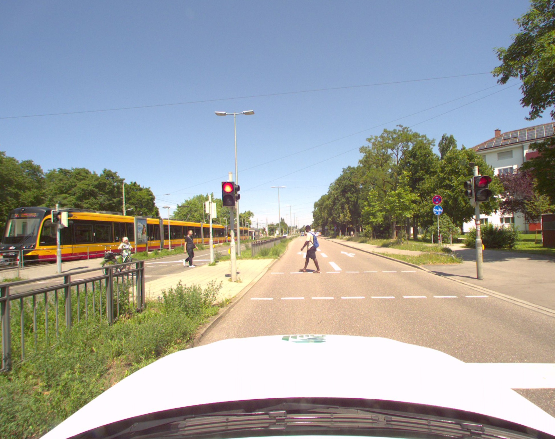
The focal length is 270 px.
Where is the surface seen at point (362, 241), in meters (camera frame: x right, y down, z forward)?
(10.65, 2.70, 32.76)

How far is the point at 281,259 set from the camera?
1551cm

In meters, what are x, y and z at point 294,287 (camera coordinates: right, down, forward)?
(0.49, 1.86, 7.43)

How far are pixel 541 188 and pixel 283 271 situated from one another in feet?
46.6

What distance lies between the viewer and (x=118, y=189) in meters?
58.5

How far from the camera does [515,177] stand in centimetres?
2890

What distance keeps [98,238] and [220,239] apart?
2731 centimetres

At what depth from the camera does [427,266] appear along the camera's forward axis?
10.4m

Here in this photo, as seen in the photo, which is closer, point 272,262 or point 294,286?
point 294,286

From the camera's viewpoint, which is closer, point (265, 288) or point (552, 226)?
point (265, 288)

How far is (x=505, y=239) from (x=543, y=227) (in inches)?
122

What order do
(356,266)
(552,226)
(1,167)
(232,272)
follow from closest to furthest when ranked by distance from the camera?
(232,272) < (356,266) < (552,226) < (1,167)

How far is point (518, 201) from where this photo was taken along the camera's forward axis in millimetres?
29958

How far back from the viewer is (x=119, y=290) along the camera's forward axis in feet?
15.1

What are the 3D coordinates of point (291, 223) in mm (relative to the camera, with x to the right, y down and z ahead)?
(3958, 1226, 71760)

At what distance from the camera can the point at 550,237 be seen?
54.3 ft

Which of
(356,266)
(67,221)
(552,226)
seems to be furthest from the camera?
(552,226)

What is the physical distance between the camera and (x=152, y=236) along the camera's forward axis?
27.2 metres

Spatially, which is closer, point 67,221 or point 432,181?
point 67,221

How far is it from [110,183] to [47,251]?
151 feet

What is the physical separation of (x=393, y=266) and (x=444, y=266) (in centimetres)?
198

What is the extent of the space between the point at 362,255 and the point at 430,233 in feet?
46.3

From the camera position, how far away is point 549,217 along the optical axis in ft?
54.5
